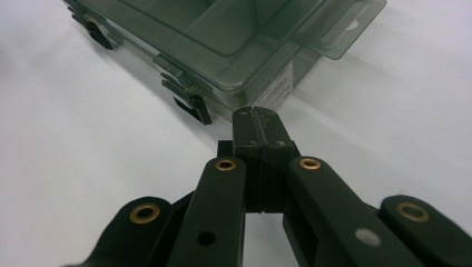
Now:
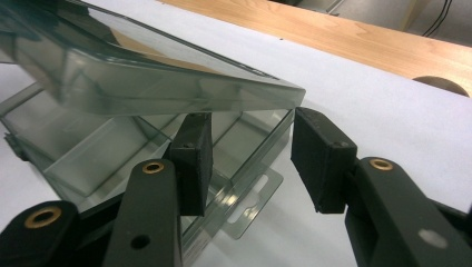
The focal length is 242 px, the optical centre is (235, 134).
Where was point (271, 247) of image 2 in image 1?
[356, 98]
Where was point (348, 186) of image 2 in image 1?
on the gripper
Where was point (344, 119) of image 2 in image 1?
out of view
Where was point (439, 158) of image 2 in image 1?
out of view
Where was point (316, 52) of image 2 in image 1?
out of view
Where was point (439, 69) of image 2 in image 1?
out of view
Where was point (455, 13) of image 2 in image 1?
out of view
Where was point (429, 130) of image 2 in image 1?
out of view
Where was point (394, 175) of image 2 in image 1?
on the gripper
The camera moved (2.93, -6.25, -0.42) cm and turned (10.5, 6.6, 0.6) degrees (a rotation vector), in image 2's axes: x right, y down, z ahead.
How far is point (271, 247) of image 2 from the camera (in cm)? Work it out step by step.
Match in image 1: (356, 98)
Lens distortion: small
Without the rotation = (356, 98) rotated by (-10.5, -6.6, -0.6) degrees = (322, 142)
Shift in y = 142 - 247 = -105 px
Pixels from centre = 142 - 134 = 8 px
Depth = (focal length × move down - pixels from centre × move ahead) / shift = (242 × (-6.25) - 8 × (-0.42)) / (-105) = (-1512.5 - (-3.36)) / (-105) = -1509.14 / (-105) = 14.4 cm
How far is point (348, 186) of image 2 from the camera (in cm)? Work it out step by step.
Match in image 1: it moves with the camera, so can't triangulate
Estimated depth ≈ 7.7 cm
